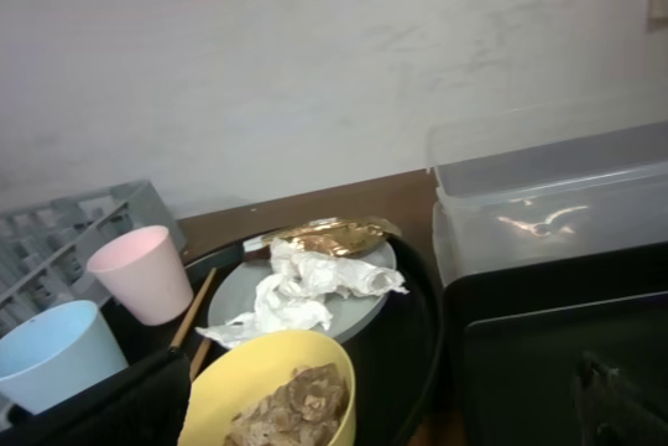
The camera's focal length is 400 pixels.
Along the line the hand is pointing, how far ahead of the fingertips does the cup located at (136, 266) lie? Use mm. 250 mm.
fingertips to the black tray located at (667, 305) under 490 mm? Yes.
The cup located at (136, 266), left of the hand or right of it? Left.
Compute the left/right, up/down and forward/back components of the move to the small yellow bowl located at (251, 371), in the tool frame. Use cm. Left by 9.3 cm; down by 14.8 cm; forward by 14.7 cm.
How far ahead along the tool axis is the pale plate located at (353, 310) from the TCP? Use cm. 22.3 cm.
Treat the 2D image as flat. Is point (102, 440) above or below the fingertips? Below.
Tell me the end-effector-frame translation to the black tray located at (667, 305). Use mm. Right by 214 mm; down by 109 mm; forward by 174 mm.
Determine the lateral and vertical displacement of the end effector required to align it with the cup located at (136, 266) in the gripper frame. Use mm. Left by 229 mm; down by 123 mm.
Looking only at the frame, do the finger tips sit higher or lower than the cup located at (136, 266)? Lower.
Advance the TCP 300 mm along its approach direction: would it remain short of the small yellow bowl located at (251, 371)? No.
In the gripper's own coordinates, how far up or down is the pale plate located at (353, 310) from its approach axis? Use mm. Down by 151 mm.
